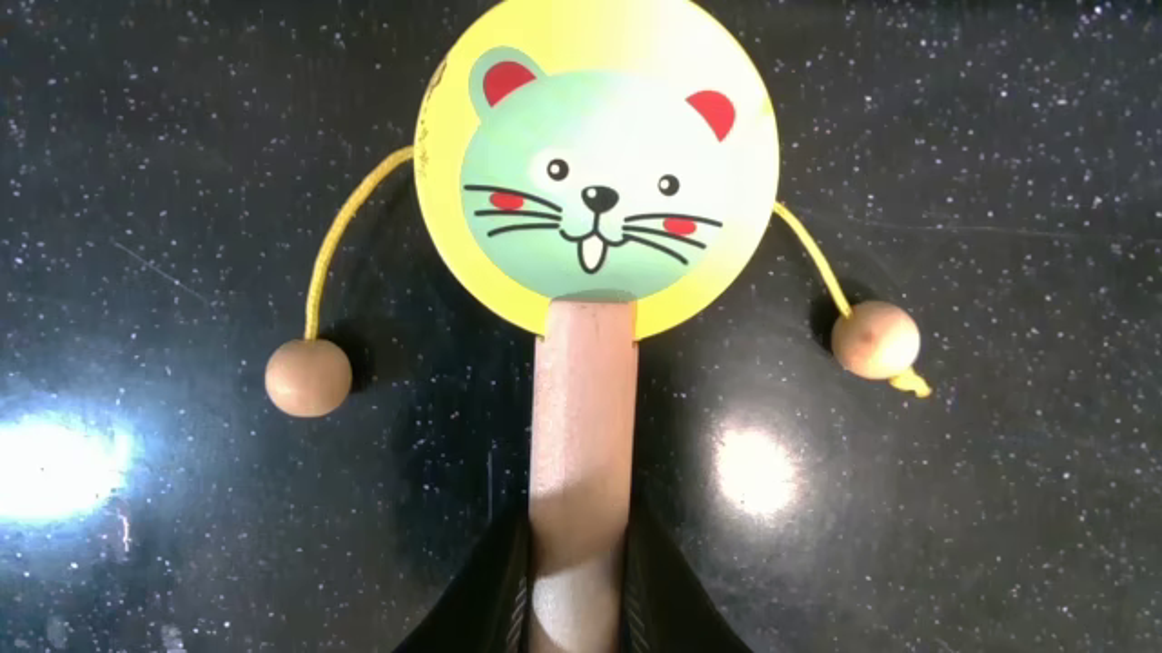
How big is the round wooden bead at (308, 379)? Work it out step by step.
Physical span ≈ 1.1 cm
Edges: (308, 341), (308, 416)
Span in the image = 416 − 341 = 75 px
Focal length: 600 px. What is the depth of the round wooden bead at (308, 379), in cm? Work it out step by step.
Distance = focal length × physical span ÷ span in the image = 600 × 1.1 ÷ 75 = 8.8 cm
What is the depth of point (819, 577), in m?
0.10
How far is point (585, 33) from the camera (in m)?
0.07
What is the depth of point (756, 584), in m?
0.10
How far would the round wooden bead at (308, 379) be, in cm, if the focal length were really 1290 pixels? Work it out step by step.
Distance = focal length × physical span ÷ span in the image = 1290 × 1.1 ÷ 75 = 18.9 cm
